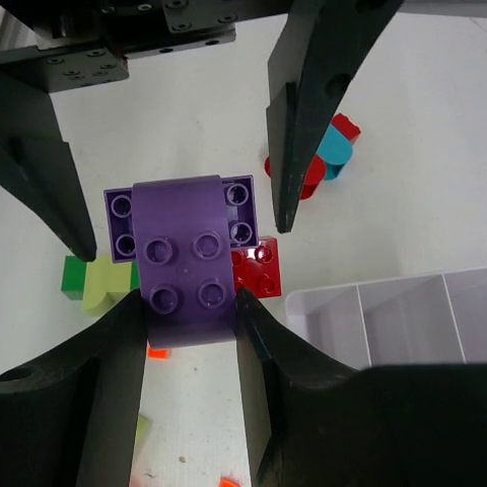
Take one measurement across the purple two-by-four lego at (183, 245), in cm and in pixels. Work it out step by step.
True size ~ 5.8 cm
Endpoints: (177, 180), (194, 342)
Size in pixels = sqrt((194 - 177)**2 + (342 - 180)**2) = 163 px
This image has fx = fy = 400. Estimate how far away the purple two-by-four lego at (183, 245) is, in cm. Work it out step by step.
Distance = focal length * true size / size in pixels = 400 * 5.8 / 163 = 14.2 cm
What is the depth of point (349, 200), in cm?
41.2
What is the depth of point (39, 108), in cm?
16.3
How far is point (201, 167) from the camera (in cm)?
41.9
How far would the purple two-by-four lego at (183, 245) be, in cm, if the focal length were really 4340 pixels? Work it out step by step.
Distance = focal length * true size / size in pixels = 4340 * 5.8 / 163 = 154.4 cm
